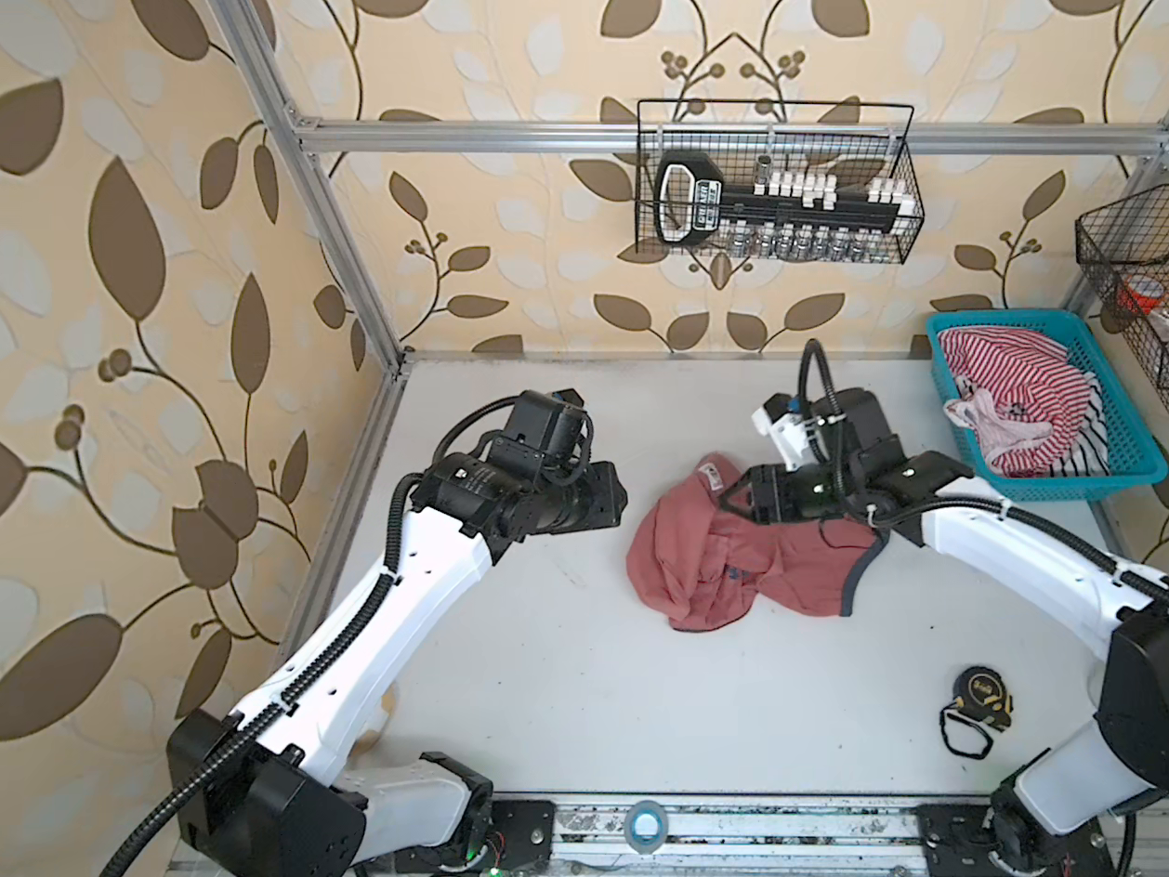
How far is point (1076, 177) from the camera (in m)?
0.993
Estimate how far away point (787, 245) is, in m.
0.898
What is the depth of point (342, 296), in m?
1.118
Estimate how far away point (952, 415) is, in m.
0.992
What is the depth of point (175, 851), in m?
0.751
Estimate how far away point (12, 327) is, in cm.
56.3
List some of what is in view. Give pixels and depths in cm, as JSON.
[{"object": "black socket set tool", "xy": [778, 215], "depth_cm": 85.5}, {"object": "round blue button", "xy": [646, 825], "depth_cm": 77.1}, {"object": "black tape measure", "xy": [960, 713], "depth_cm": 83.5}]
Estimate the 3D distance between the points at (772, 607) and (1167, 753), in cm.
51.6
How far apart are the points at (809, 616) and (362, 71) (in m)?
0.927
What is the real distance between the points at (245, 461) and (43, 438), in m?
0.271
